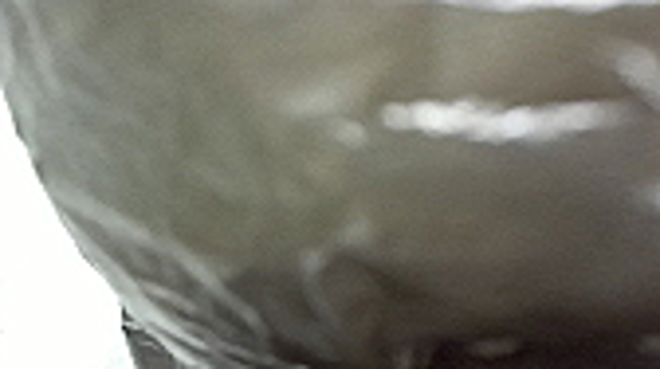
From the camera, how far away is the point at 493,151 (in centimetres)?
7.4

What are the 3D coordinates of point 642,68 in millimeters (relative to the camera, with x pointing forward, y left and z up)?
(71, -62, 23)

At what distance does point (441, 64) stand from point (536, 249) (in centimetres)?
4.3

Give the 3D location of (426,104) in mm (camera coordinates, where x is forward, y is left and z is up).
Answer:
(75, -20, 17)

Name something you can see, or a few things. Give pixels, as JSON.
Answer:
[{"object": "trash bag", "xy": [296, 198]}]

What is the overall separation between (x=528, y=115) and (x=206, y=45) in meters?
0.071

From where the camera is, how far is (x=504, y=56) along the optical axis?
0.071m

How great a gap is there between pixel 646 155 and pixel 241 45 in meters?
0.080

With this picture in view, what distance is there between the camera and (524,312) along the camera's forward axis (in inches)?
2.97

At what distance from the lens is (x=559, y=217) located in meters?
0.070

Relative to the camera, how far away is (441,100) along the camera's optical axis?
0.079 metres

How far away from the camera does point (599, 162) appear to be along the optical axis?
0.227 ft

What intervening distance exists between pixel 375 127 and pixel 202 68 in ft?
0.129

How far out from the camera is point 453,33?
0.072 metres

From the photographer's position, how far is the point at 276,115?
0.077 m
